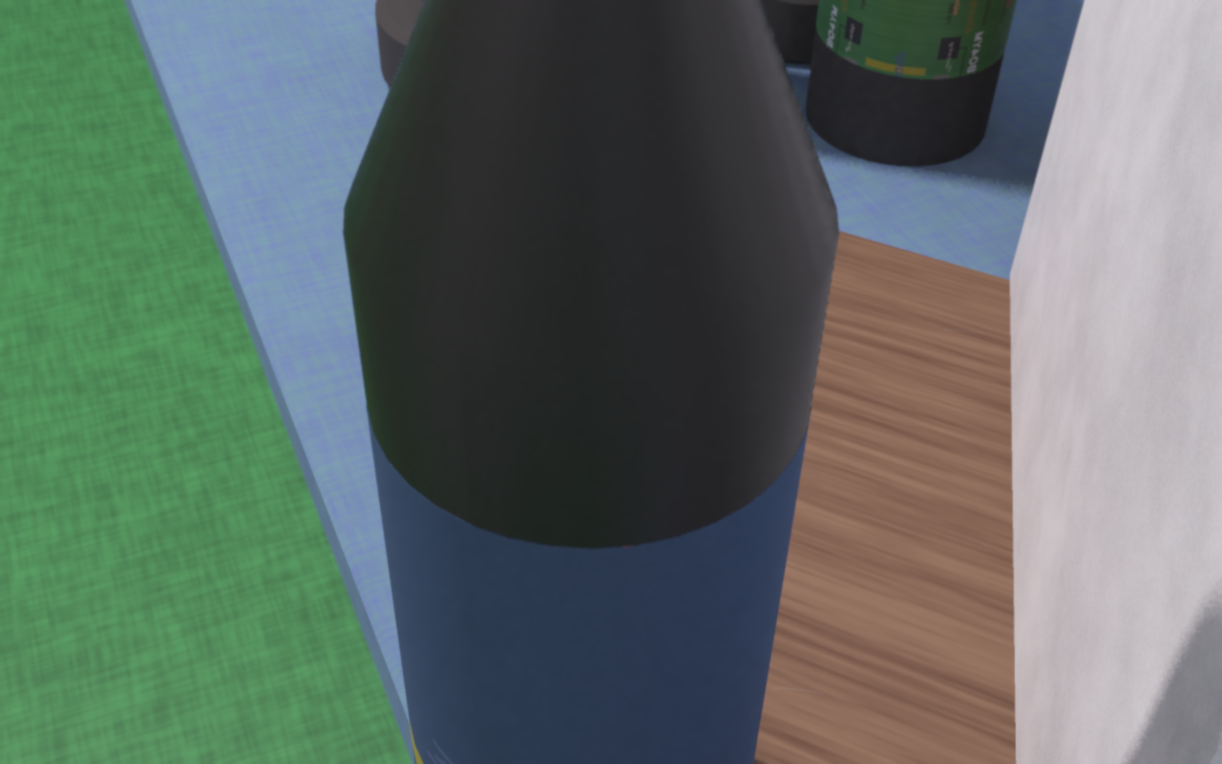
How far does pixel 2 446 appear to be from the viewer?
1425mm

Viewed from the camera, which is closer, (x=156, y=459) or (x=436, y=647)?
(x=436, y=647)

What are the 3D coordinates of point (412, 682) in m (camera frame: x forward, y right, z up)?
(0.267, -0.038, -0.058)

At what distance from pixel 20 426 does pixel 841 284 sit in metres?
1.179

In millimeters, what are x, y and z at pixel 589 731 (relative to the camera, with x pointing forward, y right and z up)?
(244, -4, -61)

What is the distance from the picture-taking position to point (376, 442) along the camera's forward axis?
22.7cm

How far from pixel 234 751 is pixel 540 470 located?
1.059 meters

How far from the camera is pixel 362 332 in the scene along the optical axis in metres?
0.211

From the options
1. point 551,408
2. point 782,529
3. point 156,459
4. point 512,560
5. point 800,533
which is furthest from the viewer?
point 156,459

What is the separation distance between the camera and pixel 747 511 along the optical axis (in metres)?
0.219

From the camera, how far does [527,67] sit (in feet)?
0.573

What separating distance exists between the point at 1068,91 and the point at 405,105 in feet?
1.002

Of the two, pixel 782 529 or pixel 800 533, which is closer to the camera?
pixel 782 529

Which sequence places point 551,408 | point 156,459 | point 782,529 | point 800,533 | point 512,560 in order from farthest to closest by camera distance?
point 156,459 → point 800,533 → point 782,529 → point 512,560 → point 551,408

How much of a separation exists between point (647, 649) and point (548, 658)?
0.017 m

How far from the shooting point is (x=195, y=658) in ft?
4.059

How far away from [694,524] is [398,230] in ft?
0.209

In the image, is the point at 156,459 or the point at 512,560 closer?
the point at 512,560

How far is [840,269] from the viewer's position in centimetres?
50.6

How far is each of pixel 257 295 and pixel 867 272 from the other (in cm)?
21.9

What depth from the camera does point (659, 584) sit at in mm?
220

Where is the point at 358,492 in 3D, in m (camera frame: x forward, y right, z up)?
(0.424, -0.077, -0.034)

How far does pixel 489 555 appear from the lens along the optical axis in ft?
0.711
